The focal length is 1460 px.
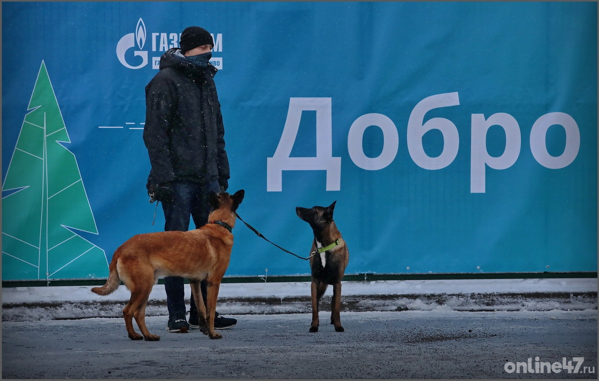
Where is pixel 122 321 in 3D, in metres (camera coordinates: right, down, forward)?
(-1.52, 1.12, 12.49)

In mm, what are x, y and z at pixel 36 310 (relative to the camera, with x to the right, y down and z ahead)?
(-2286, 1042, 12719)

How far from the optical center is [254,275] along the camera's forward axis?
13023mm

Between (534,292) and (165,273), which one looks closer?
(165,273)

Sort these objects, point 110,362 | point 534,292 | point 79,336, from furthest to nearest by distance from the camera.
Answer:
point 534,292
point 79,336
point 110,362

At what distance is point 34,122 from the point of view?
12586 millimetres

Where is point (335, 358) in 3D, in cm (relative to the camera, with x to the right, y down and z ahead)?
(23, 110, 959)

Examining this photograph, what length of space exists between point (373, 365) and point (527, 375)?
973 mm

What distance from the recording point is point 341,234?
480 inches

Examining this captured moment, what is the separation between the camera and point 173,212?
1131 centimetres

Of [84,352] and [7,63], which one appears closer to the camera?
[84,352]

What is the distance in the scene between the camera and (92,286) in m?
12.8

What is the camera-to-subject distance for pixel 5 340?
10.8 meters

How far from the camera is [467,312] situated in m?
13.2

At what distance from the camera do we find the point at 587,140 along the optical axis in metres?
13.3

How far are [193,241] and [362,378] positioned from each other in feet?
7.43

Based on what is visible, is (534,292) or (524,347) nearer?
(524,347)

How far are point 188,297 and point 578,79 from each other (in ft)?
13.3

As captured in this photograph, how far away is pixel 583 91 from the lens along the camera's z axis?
13.3 metres

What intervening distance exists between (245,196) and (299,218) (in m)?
0.60

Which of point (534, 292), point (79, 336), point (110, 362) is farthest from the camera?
point (534, 292)

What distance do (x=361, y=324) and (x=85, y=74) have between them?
3.26m

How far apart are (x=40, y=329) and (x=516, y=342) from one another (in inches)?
150
